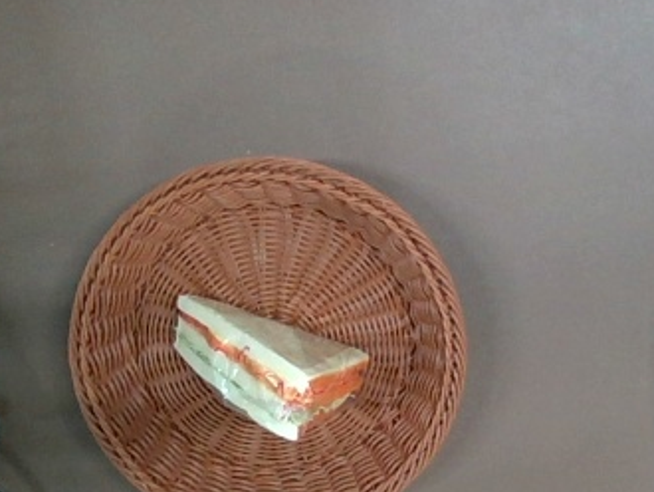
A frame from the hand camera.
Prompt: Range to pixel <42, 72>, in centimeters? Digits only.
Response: 59.9

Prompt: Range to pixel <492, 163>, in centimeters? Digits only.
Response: 59.5

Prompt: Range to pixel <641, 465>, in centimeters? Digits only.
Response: 62.9

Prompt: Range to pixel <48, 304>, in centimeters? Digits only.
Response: 62.8

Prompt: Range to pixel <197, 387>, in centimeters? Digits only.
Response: 62.3

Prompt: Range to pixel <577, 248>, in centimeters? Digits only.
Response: 60.3

